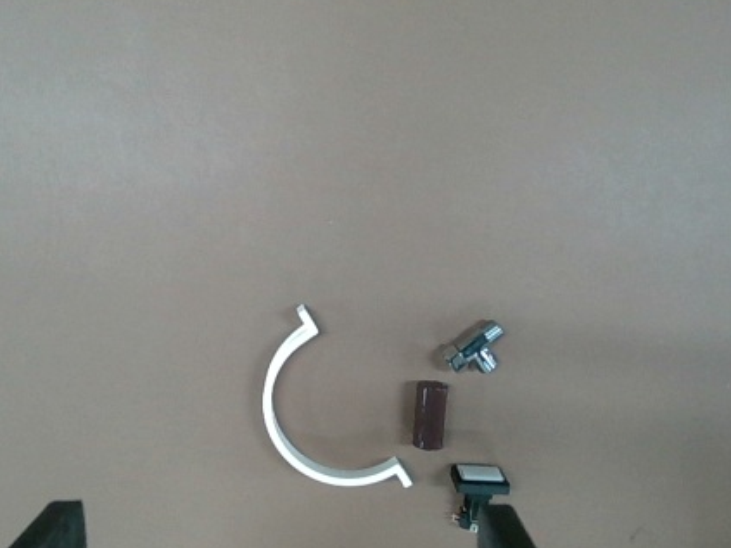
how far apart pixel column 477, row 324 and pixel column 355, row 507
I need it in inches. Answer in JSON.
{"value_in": 8.5}

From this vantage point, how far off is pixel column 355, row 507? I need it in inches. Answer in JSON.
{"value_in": 25.7}

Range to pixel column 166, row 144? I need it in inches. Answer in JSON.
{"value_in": 23.8}

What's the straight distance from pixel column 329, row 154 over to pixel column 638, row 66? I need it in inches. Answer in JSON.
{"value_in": 11.9}

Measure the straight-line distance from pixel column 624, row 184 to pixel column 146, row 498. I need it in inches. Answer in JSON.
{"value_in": 21.7}

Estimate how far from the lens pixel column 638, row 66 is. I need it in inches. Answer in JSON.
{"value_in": 25.4}

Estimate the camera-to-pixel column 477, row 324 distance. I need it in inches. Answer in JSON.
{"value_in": 25.6}

